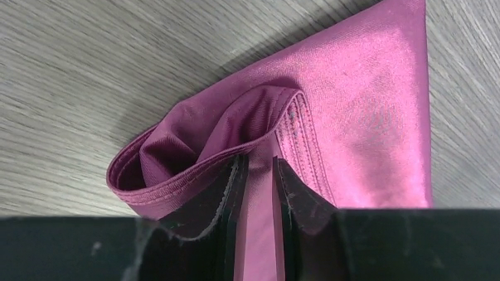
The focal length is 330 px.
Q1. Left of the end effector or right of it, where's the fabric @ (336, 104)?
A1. right

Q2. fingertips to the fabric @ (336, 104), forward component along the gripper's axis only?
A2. 1.2 in

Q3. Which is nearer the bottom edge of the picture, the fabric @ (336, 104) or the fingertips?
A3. the fingertips

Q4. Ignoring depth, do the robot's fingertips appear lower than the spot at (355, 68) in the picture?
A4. yes

